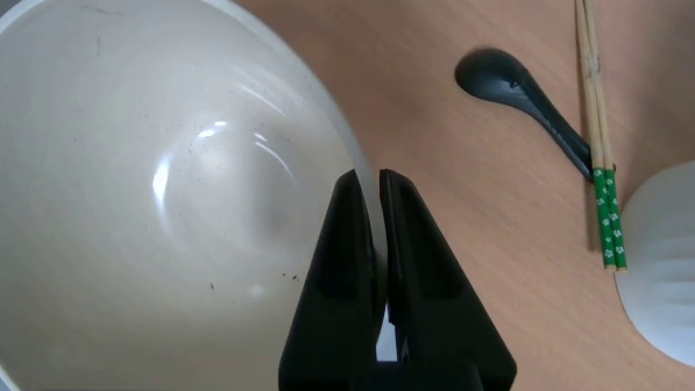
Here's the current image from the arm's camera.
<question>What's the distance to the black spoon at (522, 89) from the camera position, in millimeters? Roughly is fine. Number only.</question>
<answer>268</answer>
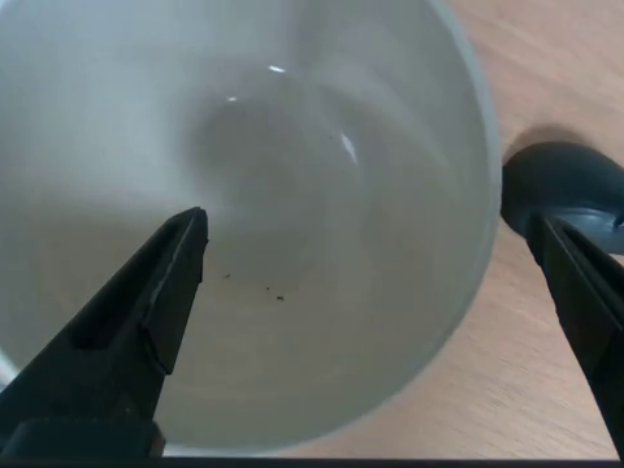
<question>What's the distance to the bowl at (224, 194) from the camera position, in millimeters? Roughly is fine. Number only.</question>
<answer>186</answer>
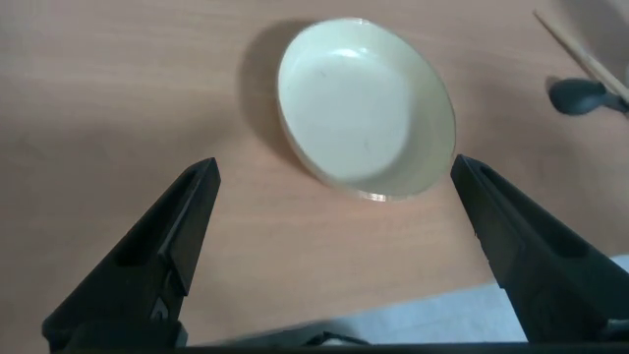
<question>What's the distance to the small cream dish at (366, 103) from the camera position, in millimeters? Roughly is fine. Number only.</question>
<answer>252</answer>
